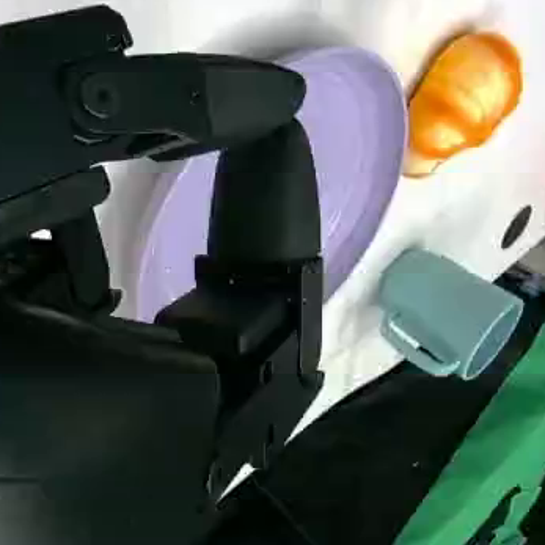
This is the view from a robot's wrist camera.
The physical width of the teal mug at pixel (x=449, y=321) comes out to 10.6 cm.
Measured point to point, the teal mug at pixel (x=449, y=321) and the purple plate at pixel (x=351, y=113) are 20.7 cm apart.
